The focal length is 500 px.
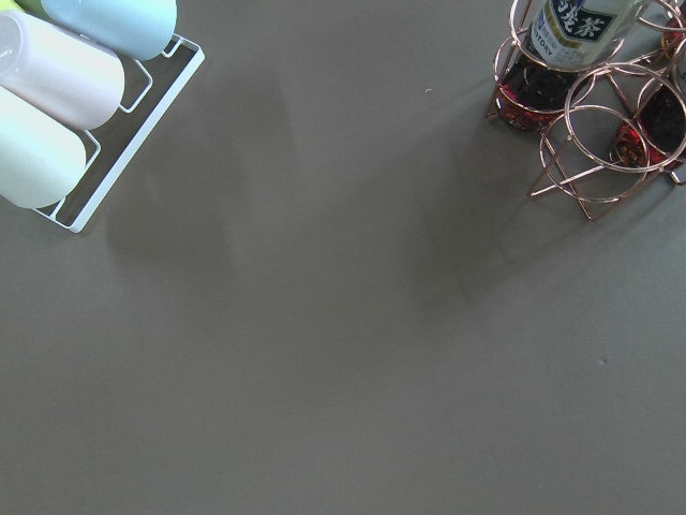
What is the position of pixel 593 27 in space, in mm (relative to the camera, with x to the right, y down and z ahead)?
(165, -154, 329)

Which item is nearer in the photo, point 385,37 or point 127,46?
point 127,46

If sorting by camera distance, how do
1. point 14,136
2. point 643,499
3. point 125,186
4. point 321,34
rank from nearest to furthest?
point 14,136 < point 643,499 < point 125,186 < point 321,34

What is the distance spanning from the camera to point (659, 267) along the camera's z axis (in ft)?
1.417

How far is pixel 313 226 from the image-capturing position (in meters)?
0.463

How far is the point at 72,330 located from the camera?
45.2cm

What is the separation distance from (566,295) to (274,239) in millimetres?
263

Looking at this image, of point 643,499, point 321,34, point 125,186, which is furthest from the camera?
point 321,34

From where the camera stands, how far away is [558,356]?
1.370 ft

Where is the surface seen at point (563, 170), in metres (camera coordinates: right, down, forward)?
(0.202, -0.083, 0.459)

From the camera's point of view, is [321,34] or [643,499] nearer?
[643,499]

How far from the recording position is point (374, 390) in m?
0.421

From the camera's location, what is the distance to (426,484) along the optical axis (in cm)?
39.9

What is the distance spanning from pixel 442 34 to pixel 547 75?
0.500 ft

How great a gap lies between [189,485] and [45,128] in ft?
0.999

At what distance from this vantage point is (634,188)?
17.27 inches

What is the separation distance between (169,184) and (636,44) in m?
0.478

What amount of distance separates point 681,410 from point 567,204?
0.632 ft

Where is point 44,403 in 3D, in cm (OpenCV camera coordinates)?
(-26.2, 12.6, 43.6)

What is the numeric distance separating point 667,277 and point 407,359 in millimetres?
235

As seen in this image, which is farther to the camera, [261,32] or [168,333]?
[261,32]

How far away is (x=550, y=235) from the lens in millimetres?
446

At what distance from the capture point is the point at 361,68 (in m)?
0.504
